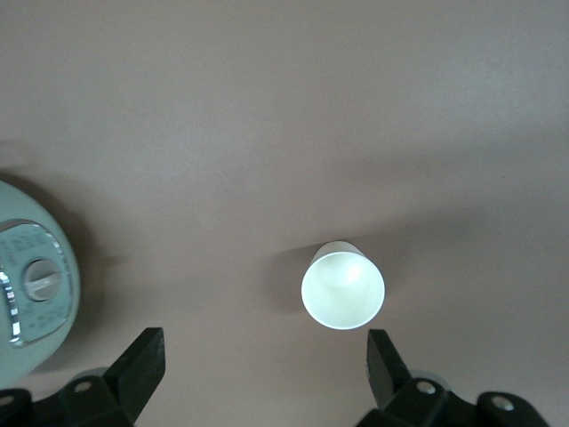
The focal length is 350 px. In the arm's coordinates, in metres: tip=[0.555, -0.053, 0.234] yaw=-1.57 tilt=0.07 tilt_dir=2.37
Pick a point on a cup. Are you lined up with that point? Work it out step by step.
Cup: at (342, 282)
Where the gripper would land: (289, 241)
Offset right in the image ≈ 0.062 m
Offset up in the image ≈ -0.049 m
Image right, in the arm's axes = (cos(yaw), sin(yaw)) = (cos(-1.57), sin(-1.57)) = (0.001, -1.000)
Image up, in the arm's axes = (-sin(yaw), cos(yaw)) = (1.000, 0.001)
Move = offset right · image right + offset up · image up = 0.062 · (0.001, -1.000) + (-0.049) · (1.000, 0.001) = (-0.049, -0.062) m
Target = tip + move = (0.555, -0.053) + (-0.049, -0.062) = (0.506, -0.115) m
Length of the move = √((-0.049)² + (-0.062)²) = 0.079 m
Lined up (within 0.02 m)? 0.079 ≥ 0.02, so no
